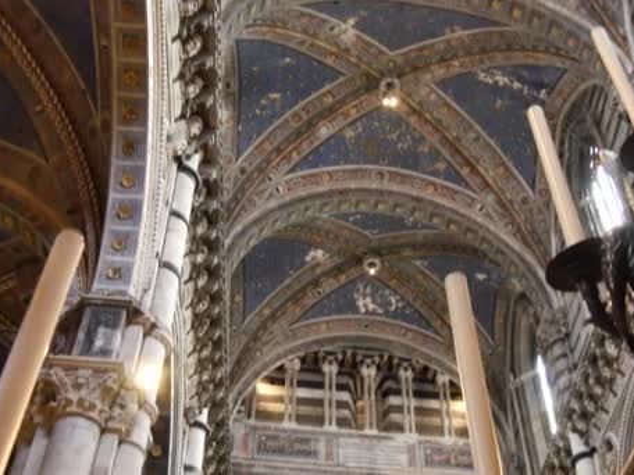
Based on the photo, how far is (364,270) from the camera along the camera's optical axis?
15.5 meters

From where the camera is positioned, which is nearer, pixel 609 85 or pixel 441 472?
pixel 609 85

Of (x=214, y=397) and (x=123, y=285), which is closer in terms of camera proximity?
(x=123, y=285)

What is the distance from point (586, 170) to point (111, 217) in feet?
25.7

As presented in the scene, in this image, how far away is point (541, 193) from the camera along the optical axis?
42.4ft

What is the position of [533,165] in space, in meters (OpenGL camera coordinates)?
(3.38, 1.12, -13.07)

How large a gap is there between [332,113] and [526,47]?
3.13 m

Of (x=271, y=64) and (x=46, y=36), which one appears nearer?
(x=46, y=36)

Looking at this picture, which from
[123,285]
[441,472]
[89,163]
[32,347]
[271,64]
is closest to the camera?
[32,347]

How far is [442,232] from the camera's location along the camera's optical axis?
48.3ft

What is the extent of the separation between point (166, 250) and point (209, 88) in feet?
5.69

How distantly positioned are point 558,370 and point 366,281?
483 centimetres

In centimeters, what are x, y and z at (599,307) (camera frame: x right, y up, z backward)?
(93, -23, -274)

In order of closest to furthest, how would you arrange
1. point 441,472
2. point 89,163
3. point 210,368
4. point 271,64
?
point 89,163 < point 210,368 < point 271,64 < point 441,472

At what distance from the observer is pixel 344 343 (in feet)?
54.0

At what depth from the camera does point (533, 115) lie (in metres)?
3.38

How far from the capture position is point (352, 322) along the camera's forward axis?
16377 mm

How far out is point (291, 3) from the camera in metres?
11.4

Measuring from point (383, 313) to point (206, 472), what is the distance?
6.41 metres

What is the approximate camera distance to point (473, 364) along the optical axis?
7.58ft

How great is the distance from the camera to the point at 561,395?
38.3 feet

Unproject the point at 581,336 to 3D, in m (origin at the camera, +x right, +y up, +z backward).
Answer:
(3.60, -1.35, -11.35)

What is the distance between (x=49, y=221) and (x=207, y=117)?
1.72 metres
